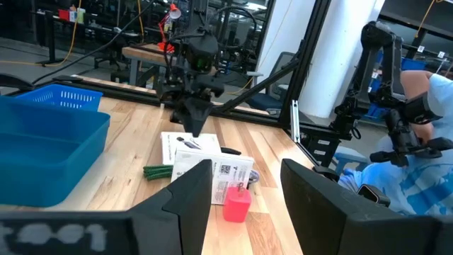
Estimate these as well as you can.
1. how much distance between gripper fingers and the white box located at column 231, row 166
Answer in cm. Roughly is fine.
Approx. 22 cm
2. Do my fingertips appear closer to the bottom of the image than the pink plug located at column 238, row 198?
No
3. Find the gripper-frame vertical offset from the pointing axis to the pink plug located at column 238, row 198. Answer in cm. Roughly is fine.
15 cm down
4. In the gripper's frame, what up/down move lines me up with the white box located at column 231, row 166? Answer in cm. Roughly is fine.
11 cm down
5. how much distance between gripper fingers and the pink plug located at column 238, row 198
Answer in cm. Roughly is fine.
Approx. 23 cm
